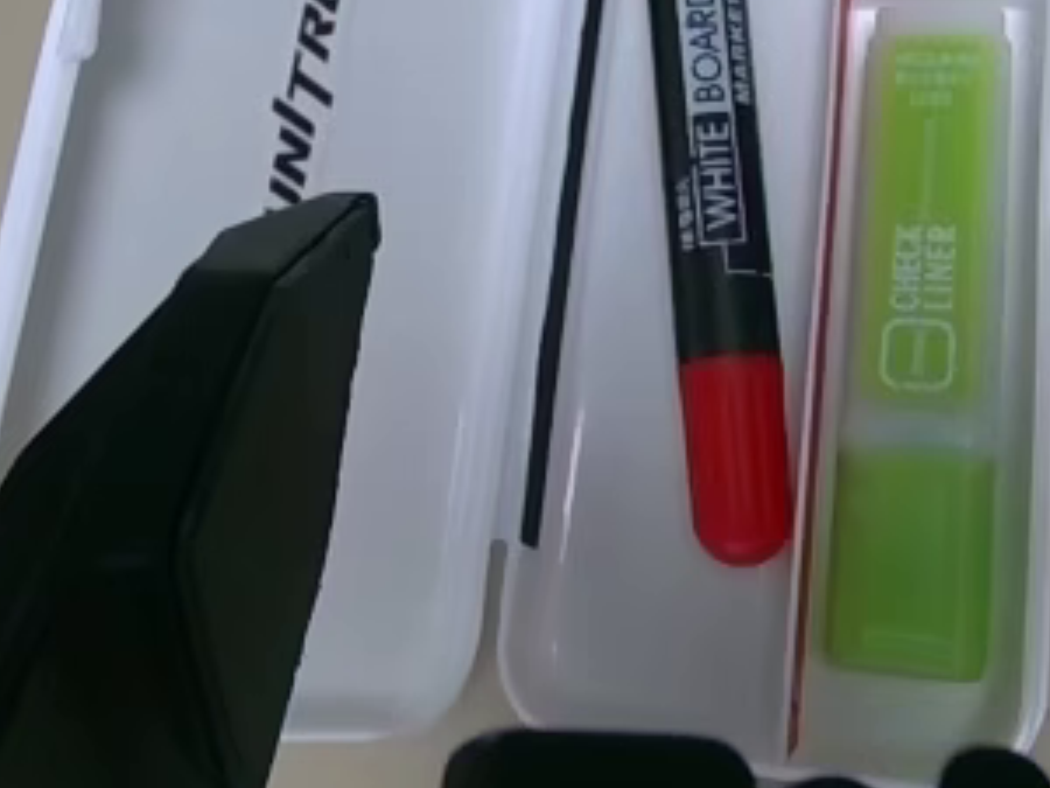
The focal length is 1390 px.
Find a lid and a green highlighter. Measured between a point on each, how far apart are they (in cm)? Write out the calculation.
Lid: pixel (334, 12), depth ≈ 22.5 cm
Green highlighter: pixel (918, 432), depth ≈ 22.0 cm
Gap in the image plane ≈ 11.6 cm
Depth gap = 22.5 - 22.0 = 0.5 cm
Total distance = sqrt(gap in the image plane^2 + depth gap^2) = sqrt(11.6^2 + 0.5^2) = 11.6 cm
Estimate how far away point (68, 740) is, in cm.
7.5
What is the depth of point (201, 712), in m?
0.084
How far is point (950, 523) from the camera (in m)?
0.216
